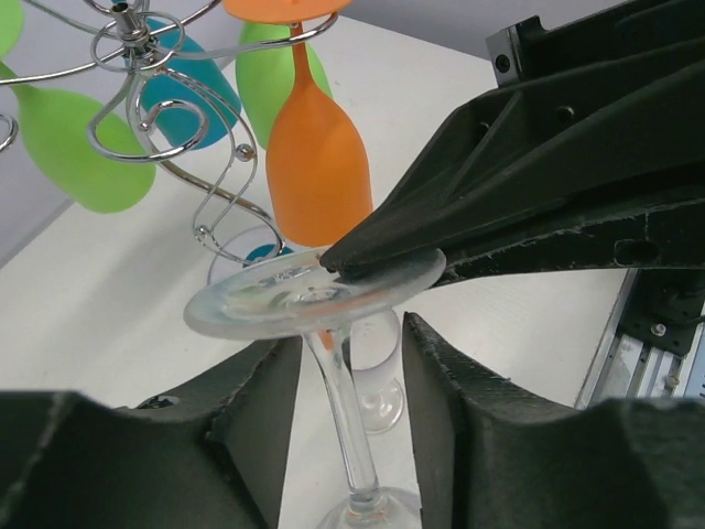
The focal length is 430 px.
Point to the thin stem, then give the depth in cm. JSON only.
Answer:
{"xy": [345, 413], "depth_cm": 12.4}

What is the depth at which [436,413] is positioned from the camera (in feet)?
0.273

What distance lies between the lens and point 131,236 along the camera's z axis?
589 mm

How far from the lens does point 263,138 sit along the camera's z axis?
38.7cm

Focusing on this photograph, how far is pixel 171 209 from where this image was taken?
605mm

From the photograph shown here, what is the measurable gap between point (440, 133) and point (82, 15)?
2.086ft

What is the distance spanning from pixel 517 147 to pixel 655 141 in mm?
42

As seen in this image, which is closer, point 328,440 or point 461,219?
point 461,219

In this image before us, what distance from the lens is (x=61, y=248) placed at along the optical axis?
0.589m

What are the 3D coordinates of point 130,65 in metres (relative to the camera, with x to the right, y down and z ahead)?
(-0.134, -0.122, 0.257)

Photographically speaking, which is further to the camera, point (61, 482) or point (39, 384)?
point (39, 384)

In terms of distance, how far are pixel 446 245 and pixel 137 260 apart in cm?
54.7

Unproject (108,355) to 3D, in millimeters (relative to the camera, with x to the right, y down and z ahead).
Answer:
(-290, 102, 507)

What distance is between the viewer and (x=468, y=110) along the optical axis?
0.148 metres

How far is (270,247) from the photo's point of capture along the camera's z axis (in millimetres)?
536

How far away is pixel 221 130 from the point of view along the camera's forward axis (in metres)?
0.409

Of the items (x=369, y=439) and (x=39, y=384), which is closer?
(x=369, y=439)

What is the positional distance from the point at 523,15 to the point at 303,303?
73.4 centimetres
